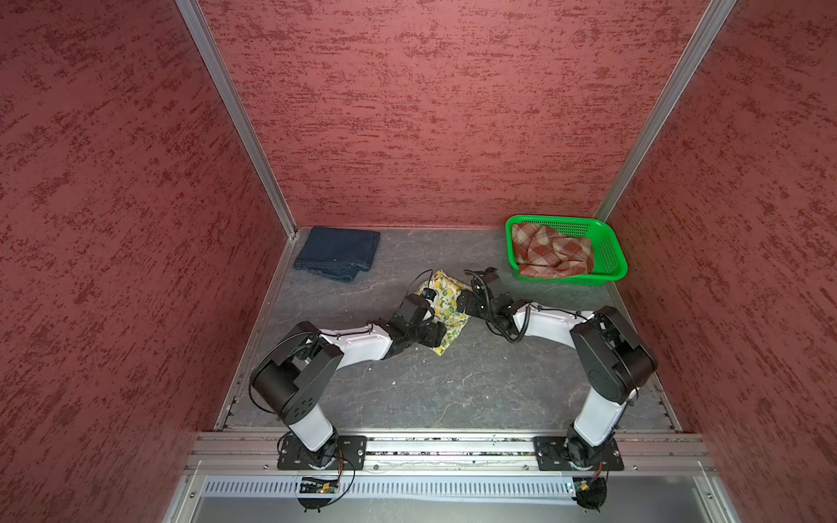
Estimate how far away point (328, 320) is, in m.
0.983
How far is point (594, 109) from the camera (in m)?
0.912
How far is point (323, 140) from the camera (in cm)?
98.3
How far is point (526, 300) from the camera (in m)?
0.721
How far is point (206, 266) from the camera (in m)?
0.798
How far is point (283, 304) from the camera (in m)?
1.021
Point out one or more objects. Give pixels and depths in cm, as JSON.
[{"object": "reddish brown skirt", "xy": [539, 252], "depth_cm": 111.2}, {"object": "green plastic basket", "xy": [609, 261], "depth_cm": 108.6}, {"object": "aluminium front rail", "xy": [220, 448], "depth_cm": 134.8}, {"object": "slotted cable duct", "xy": [212, 487], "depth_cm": 71.2}]
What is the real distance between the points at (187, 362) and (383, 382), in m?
0.466
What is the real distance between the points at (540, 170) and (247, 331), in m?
1.090
